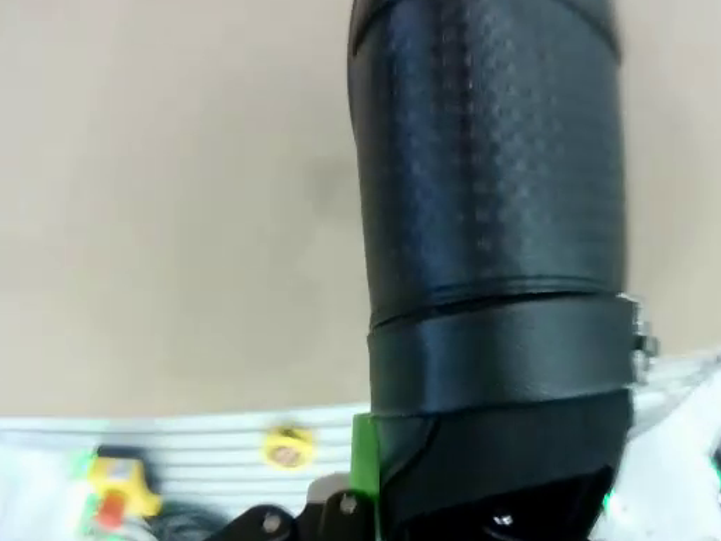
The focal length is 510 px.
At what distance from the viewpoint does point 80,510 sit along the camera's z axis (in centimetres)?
56.7

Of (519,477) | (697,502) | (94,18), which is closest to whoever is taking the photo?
(519,477)

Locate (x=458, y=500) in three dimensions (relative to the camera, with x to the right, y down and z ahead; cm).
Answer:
(1.9, 4.5, 9.2)

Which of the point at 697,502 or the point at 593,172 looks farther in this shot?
the point at 697,502

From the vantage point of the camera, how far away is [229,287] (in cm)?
29.5

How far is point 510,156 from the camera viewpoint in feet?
0.329

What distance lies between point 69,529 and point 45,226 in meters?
0.498

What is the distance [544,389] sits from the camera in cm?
8.8

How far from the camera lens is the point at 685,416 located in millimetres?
508

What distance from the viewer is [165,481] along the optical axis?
2.033ft

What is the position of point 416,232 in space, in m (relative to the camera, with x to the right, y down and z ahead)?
(0.011, -0.007, 0.098)

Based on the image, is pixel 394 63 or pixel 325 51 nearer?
pixel 394 63

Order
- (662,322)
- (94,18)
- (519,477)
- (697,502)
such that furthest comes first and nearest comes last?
1. (697,502)
2. (662,322)
3. (94,18)
4. (519,477)

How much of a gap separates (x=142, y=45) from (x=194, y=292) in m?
0.147

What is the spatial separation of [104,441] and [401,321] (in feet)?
2.067

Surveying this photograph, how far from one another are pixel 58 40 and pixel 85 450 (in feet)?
1.858

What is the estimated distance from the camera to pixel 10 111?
0.237 m

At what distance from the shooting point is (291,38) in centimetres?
22.4

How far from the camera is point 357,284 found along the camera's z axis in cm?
29.2

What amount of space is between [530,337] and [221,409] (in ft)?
0.995

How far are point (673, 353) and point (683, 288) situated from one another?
5.6 centimetres

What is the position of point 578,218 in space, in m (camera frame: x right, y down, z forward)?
(0.046, -0.011, 0.102)

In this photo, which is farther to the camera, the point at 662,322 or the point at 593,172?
the point at 662,322
